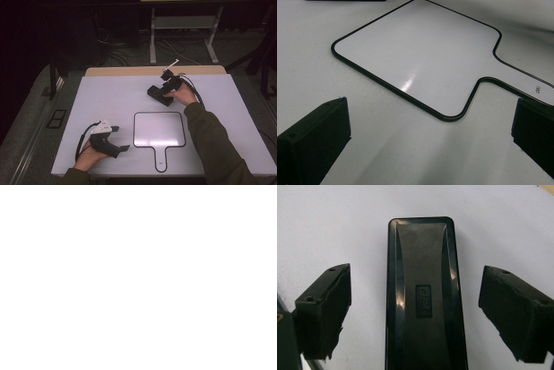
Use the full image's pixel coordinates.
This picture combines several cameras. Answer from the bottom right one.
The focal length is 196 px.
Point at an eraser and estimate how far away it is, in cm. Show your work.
Position in the image: (425, 298)
Edge pixels: (387, 293), (460, 293)
Apparent size = 460 - 387 = 73 px
Real size ≈ 4.7 cm
Distance = focal length * real size / apparent size = 196 * 4.7 / 73 = 12.6 cm
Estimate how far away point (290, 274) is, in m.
0.169
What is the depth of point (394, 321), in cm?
12.3
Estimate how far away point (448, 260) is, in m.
0.132
